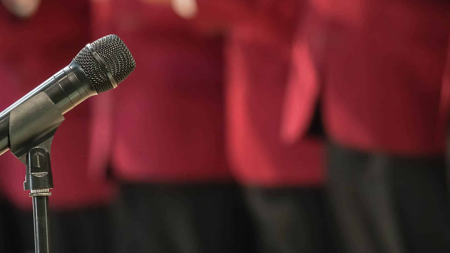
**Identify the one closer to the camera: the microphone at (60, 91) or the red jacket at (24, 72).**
the microphone

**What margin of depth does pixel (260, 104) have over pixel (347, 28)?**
22 centimeters

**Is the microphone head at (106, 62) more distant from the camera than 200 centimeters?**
no

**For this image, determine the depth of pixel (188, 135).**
168 centimeters

